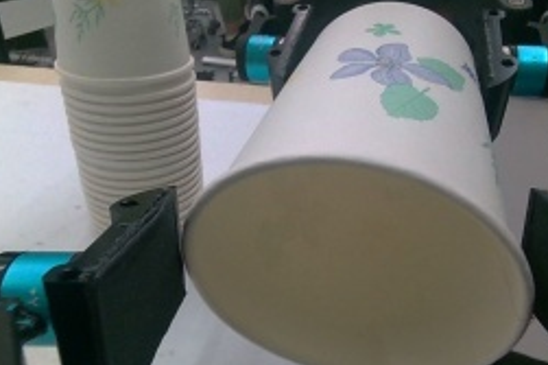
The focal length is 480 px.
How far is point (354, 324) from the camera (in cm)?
10.7
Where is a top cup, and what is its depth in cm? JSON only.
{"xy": [118, 31], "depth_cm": 22.2}
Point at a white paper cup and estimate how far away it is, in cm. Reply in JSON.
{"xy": [356, 261], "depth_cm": 9.7}
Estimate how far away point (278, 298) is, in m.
0.109
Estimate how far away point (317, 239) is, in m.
0.096
